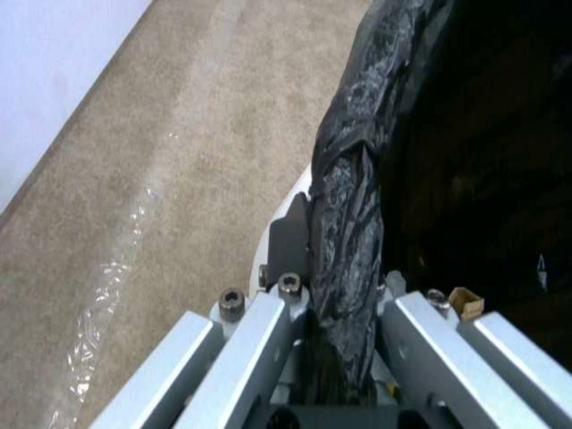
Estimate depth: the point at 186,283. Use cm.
Approx. 41.5 cm

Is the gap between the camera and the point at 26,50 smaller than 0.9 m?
Yes

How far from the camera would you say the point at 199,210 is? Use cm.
Approx. 48.0 cm

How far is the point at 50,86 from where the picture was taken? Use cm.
Approx. 43.4 cm

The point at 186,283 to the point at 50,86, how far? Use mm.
Approx. 307 mm

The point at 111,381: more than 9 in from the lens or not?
Yes

